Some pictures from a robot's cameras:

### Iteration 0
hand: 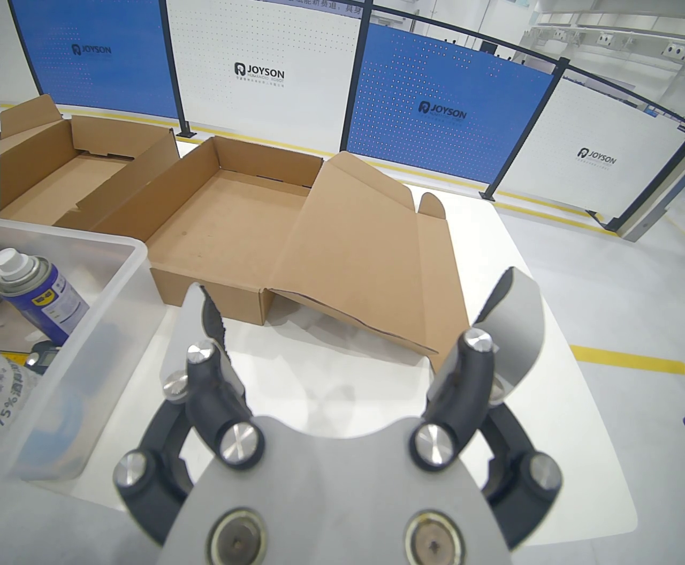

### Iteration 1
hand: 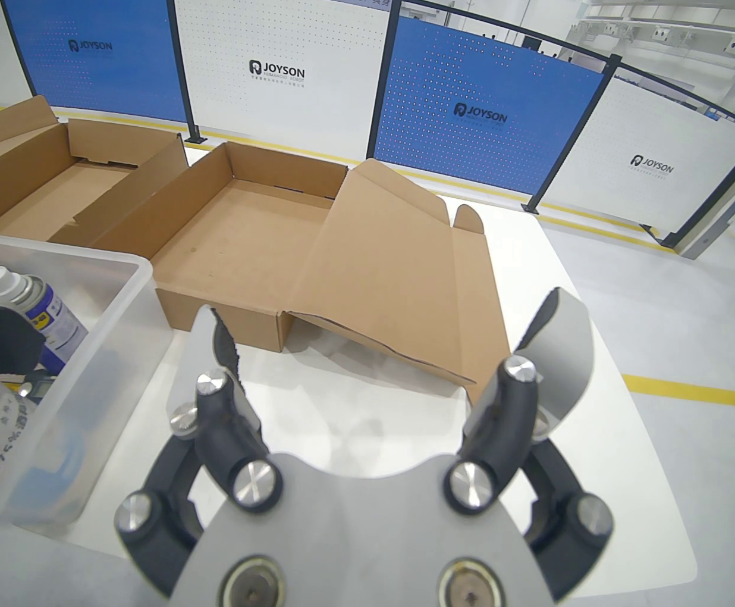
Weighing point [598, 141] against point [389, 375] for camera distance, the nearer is point [389, 375].
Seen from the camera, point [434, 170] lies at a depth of 237cm.
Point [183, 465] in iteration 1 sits 7cm from the camera.
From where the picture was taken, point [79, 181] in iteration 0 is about 42cm away.
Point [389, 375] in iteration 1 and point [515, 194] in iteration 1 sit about 267cm from each other.
